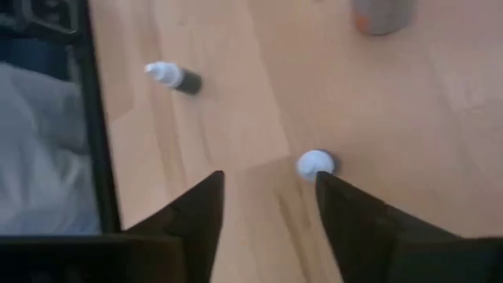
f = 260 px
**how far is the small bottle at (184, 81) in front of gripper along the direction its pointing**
0.109 metres

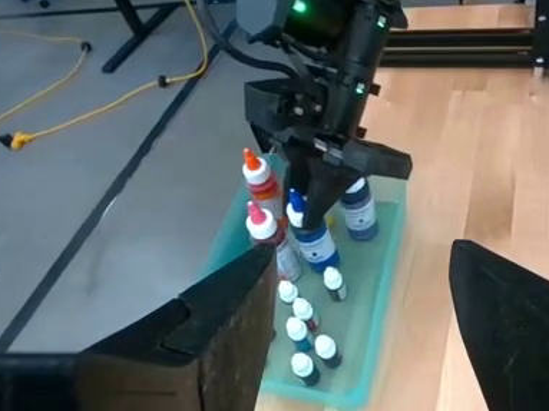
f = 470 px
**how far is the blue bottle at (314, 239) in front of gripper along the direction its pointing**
0.318 metres

